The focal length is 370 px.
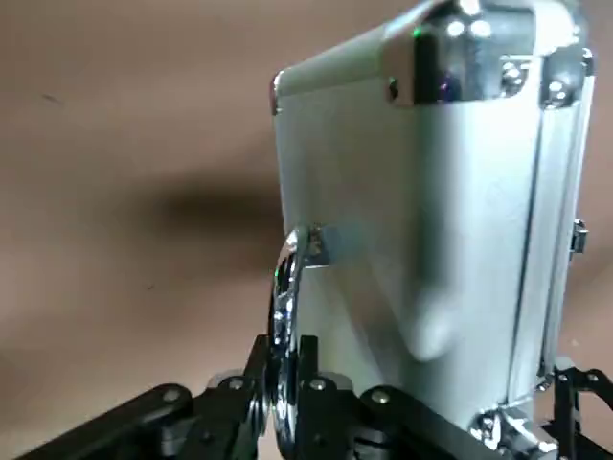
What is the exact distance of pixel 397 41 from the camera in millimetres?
107

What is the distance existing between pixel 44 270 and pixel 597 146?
571 mm

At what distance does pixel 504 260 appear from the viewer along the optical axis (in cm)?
12.2

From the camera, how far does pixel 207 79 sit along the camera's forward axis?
33.5 centimetres

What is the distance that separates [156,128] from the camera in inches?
13.72

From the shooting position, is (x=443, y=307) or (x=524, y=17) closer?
(x=524, y=17)

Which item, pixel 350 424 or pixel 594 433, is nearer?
pixel 350 424

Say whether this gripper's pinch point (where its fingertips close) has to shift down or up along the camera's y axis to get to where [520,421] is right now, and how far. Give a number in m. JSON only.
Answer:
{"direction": "down", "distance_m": 0.031}

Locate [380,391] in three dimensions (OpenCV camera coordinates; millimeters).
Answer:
(20, 44, 104)

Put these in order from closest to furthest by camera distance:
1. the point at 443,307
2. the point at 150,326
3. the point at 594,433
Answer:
the point at 443,307 → the point at 150,326 → the point at 594,433

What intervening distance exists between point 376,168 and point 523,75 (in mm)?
49

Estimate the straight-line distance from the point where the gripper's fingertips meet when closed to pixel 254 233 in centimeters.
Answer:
23.5

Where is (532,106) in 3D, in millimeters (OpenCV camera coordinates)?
(64, -37, 106)

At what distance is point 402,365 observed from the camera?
135 millimetres

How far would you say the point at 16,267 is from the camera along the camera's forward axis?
394 millimetres

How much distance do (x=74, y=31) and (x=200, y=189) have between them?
17.2 centimetres

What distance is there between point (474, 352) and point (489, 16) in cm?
10.4

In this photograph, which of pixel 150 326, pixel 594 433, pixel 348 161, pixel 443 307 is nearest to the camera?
pixel 443 307

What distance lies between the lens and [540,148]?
113mm

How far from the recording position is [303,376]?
0.385 feet

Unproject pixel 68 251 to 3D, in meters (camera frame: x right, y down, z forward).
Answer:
(-0.252, 0.017, 0.387)

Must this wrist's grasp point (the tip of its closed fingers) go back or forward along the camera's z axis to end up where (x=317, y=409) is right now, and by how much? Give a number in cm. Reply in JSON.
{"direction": "back", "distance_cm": 5.9}

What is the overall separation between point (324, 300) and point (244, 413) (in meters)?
0.085

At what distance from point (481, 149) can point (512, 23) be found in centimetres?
3.2

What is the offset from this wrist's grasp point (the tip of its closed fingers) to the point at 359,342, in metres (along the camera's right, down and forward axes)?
(0.030, -0.005, 0.003)

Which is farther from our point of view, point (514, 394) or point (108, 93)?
point (108, 93)

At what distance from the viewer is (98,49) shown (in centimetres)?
32.7
